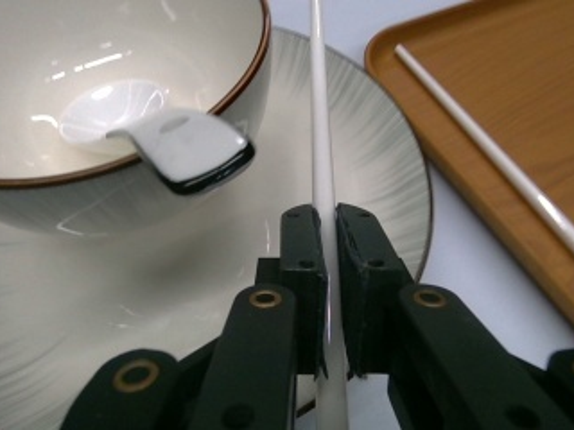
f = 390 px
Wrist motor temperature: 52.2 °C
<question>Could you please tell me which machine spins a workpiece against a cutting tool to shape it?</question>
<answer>A lathe</answer>
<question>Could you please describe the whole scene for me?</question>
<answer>A dark gripper is in the foreground, with a pale plate beneath it and a cream bowl with a brown rim at the upper left. A white spoon rests in the bowl, and a brown wooden tray with a thin white stick on it is at the right. Everything appears to sit on a pale surface.</answer>
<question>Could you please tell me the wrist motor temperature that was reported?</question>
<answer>The reported wrist motor temperature is 52.2 °C.</answer>
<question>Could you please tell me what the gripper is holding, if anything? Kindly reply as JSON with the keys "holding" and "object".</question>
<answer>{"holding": true, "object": "thin white stick"}</answer>
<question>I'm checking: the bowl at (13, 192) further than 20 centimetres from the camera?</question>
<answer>No.</answer>
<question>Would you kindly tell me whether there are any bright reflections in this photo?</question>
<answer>Yes, there are bright reflections on the glossy inside of the bowl.</answer>
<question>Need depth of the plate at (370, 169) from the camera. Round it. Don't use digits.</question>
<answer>Sixteen centimetres.</answer>
